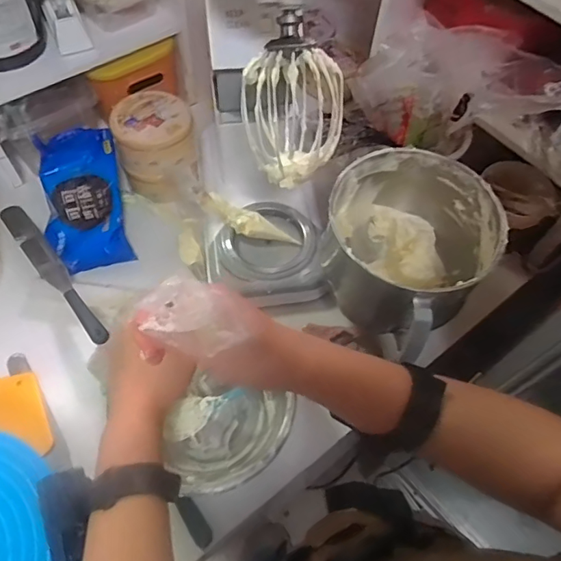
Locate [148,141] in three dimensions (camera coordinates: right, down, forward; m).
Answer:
(-0.212, -0.223, 0.776)

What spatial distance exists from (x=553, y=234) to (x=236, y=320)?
2.244ft

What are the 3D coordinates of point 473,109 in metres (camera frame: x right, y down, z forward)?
(0.264, -0.235, 0.661)

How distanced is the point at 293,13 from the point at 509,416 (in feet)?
1.562

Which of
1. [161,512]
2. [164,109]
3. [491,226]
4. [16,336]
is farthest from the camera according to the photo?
[164,109]

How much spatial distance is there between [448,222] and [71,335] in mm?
601

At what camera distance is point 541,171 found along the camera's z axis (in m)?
0.747

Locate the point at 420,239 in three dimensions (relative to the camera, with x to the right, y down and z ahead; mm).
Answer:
(218, -64, 751)

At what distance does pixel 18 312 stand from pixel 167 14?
572mm

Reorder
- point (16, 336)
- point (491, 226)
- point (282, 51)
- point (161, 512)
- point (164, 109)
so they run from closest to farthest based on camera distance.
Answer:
point (161, 512) → point (282, 51) → point (491, 226) → point (16, 336) → point (164, 109)

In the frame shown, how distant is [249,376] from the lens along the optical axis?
1.075ft

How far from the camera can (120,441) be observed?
1.291 ft

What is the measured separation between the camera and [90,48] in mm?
821

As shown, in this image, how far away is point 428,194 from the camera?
75.5cm

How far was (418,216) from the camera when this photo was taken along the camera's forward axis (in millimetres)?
770

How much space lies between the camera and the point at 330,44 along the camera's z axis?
3.442 ft

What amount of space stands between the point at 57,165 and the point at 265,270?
395 millimetres

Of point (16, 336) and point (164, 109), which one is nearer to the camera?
point (16, 336)

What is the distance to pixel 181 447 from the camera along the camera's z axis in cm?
67.3

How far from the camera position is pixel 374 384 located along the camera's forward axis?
34.2 centimetres

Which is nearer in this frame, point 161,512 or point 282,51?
point 161,512

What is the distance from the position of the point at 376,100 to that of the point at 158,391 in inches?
22.39

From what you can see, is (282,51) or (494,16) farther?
(494,16)
